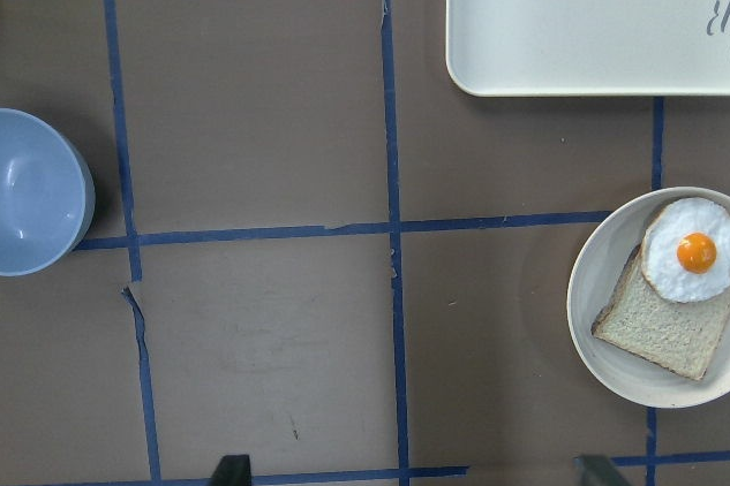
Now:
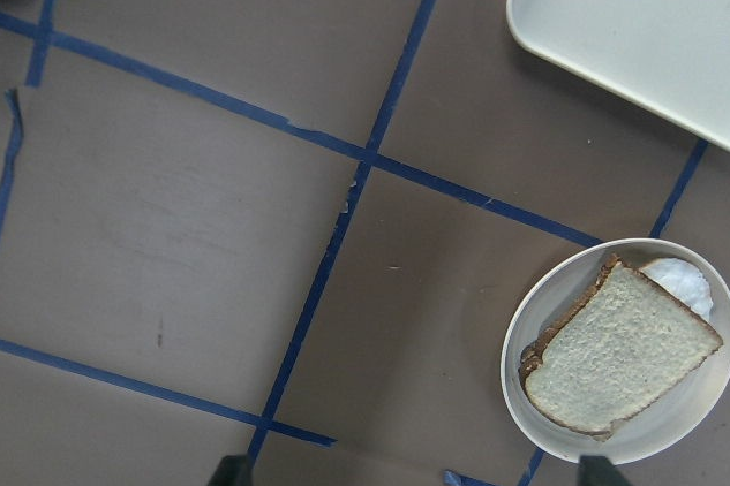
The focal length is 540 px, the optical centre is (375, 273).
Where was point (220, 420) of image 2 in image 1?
[366, 484]
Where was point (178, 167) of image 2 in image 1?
[259, 295]
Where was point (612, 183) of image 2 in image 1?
[599, 162]
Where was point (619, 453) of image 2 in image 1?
[721, 385]
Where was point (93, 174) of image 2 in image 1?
[202, 325]
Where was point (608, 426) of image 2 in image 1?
[698, 363]
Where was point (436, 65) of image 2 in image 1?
[416, 138]
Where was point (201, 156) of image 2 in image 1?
[272, 279]
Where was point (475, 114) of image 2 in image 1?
[462, 159]
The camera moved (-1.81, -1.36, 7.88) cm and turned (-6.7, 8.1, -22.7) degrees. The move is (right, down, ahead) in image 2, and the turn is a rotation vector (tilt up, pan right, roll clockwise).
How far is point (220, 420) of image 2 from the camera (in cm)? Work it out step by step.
In image 1: (366, 484)
Lens distortion: small
Corrected for the turn = (366, 484) rotated by (6.7, -8.1, 22.7) degrees = (225, 385)
Disparity in y = 385 - 420 = -35 px
Pixels from centre = 385 - 273 = 112 px
Depth = (focal length × move down - pixels from centre × move ahead) / disparity = (540 × (-1.36) - 112 × 7.88) / (-35) = (-734.4 - 882.56) / (-35) = -1616.96 / (-35) = 46.2 cm
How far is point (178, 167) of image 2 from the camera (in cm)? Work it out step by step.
In image 1: (259, 295)
Lens distortion: small
Corrected for the turn = (259, 295) rotated by (6.7, -8.1, 22.7) degrees = (190, 169)
Disparity in x = 190 - 178 = 12 px
Pixels from centre = 190 - 375 = -185 px
Depth = (focal length × move right - pixels from centre × move ahead) / disparity = (540 × (-1.81) - (-185) × 7.88) / 12 = (-977.4 - (-1457.8)) / 12 = 480.4 / 12 = 40.0 cm
